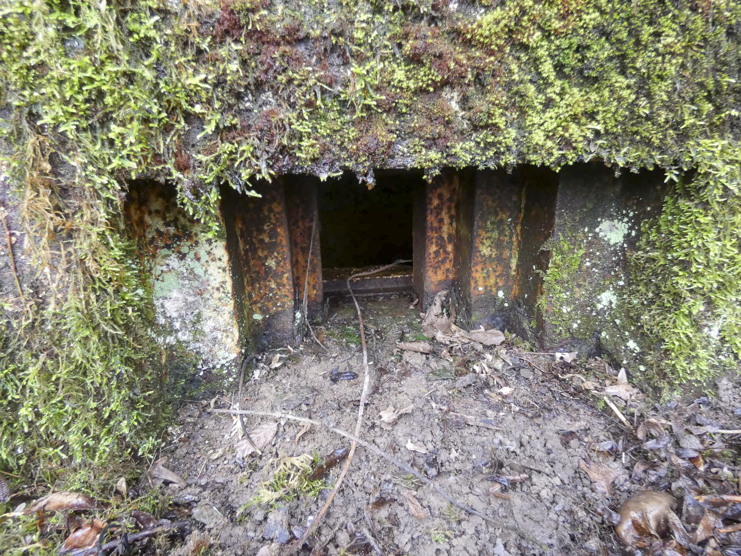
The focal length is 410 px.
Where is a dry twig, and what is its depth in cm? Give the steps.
Pixel: (375, 450)
Edges: (209, 408), (547, 474)
Size in the image = √((547 - 209)² + (474 - 408)²) = 344 px
True size ≈ 58.6 cm
Distance = focal length · true size / size in the image = 410 · 58.6 / 344 = 69.8 cm
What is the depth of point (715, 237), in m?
0.681
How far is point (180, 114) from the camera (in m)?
0.611
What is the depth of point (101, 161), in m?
0.600
